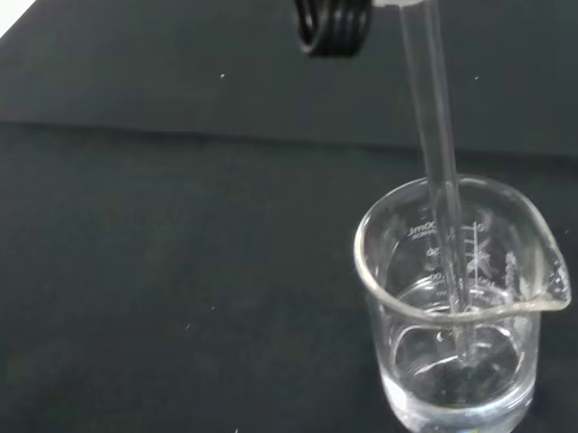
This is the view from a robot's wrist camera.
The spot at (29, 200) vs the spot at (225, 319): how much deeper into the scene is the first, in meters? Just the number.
0.093
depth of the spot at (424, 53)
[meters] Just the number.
0.492
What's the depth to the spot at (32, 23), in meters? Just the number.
0.631
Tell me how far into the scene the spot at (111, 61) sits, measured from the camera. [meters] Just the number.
0.566
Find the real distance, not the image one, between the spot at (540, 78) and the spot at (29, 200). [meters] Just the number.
0.334
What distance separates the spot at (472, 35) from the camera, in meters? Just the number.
0.505
